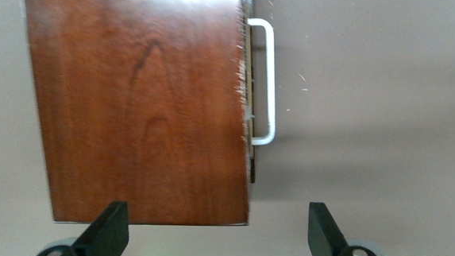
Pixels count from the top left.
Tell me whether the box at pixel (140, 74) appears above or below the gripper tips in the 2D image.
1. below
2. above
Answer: 2.
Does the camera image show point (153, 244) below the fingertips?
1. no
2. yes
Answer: 2.
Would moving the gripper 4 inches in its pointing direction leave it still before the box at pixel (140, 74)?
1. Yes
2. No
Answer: 1.
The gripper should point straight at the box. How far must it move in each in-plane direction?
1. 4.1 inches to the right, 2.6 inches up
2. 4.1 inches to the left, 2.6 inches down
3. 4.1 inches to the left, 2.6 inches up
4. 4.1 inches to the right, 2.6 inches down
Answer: 3.
